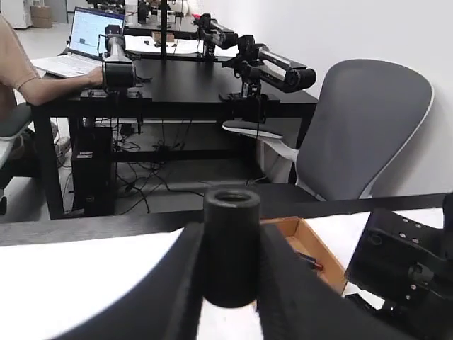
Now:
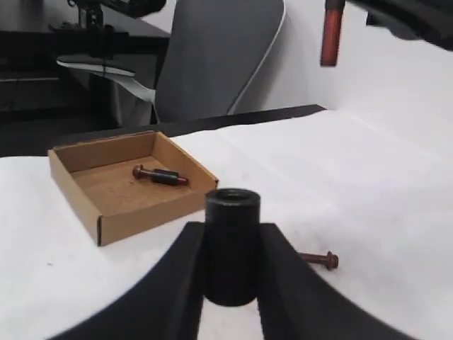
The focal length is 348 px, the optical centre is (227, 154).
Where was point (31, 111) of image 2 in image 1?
[194, 152]
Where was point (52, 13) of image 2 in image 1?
[220, 79]
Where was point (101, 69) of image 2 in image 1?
[255, 133]
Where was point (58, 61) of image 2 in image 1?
[223, 126]
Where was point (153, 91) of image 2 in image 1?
[296, 151]
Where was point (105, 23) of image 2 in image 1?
[261, 93]
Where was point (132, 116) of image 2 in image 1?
[273, 164]
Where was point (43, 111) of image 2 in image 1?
[202, 153]
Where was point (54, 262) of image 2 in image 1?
[227, 319]
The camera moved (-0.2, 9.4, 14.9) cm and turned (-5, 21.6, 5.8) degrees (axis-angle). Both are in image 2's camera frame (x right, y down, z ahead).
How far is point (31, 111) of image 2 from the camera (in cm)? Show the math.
Same point in image 1: (194, 152)
Lens distortion: small
With the camera's turn undone = (194, 152) rotated by (5, -21.6, -5.8) degrees = (48, 130)
Shift in y = 130 − 111 = 19 px
Pixels from centre = 130 − 154 = -24 px
Depth = (focal length × move down − pixels from centre × move ahead) ÷ shift = (348 × 9.4 − (-24) × 14.9) ÷ 19 = (3271.2 − (-357.6)) ÷ 19 = 3628.8 ÷ 19 = 191.0 cm
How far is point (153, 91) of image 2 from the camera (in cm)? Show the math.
Same point in image 1: (296, 151)
Lens distortion: small
With the camera's turn undone = (296, 151) rotated by (5, -21.6, -5.8) degrees = (161, 120)
Shift in y = 120 − 91 = 29 px
Pixels from centre = 120 − 154 = -34 px
Depth = (focal length × move down − pixels from centre × move ahead) ÷ shift = (348 × 9.4 − (-34) × 14.9) ÷ 29 = (3271.2 − (-506.6)) ÷ 29 = 3777.8 ÷ 29 = 130.3 cm
